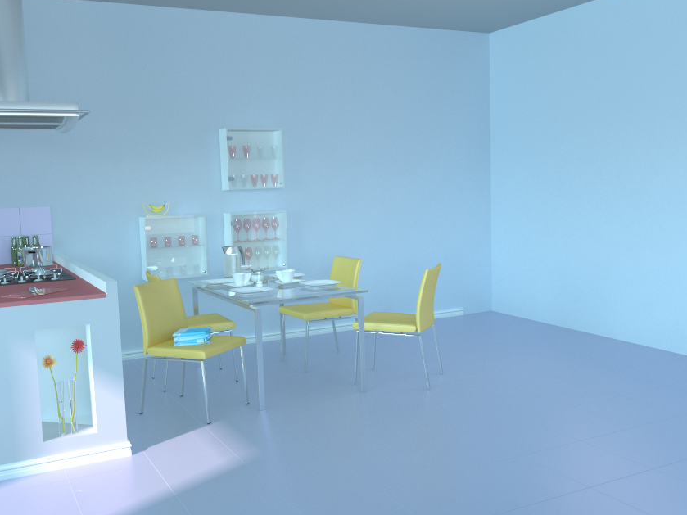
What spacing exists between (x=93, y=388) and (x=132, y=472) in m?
0.41

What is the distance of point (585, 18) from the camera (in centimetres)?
553

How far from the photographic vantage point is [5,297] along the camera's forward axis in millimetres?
3141

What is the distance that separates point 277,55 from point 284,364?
93.8 inches

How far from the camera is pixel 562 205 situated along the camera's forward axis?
19.1 ft

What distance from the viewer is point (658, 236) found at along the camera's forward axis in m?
5.00

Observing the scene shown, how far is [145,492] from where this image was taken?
286cm

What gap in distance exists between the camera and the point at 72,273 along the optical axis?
4.04 m

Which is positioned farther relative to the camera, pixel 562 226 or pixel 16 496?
pixel 562 226

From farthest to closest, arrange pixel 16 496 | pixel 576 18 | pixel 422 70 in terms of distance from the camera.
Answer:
pixel 422 70 → pixel 576 18 → pixel 16 496

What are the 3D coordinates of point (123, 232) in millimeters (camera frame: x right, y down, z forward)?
(-1565, -180, 5122)

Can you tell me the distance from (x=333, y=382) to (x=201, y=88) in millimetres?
2406

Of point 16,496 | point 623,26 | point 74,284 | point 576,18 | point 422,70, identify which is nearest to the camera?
point 16,496

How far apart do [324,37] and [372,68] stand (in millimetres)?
482

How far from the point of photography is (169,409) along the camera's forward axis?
156 inches

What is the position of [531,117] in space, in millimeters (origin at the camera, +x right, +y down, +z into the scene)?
(1561, -1161, 6083)

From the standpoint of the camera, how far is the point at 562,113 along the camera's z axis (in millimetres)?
5758

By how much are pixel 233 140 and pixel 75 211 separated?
48.1 inches

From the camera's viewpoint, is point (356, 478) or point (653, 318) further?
point (653, 318)

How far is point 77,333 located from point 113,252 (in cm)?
172

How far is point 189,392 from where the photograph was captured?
4283mm

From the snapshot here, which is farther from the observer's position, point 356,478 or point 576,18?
point 576,18

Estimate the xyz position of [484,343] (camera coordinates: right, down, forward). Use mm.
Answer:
(1040, 636, 5387)
